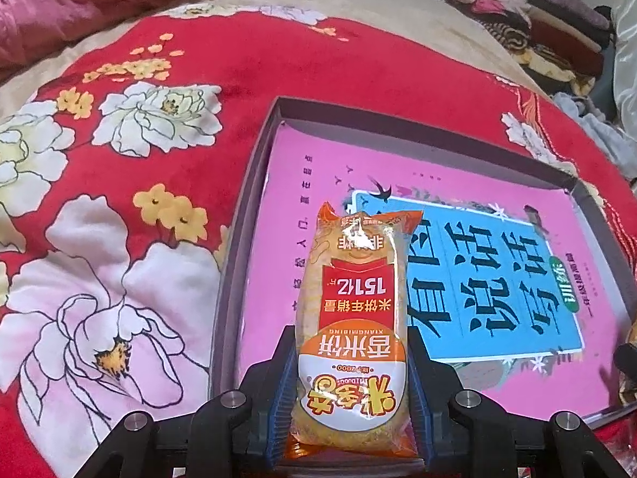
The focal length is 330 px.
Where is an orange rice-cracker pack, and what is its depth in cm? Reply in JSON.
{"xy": [350, 324], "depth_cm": 10.4}
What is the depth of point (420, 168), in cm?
25.3
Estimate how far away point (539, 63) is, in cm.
124.8
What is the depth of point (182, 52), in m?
0.278
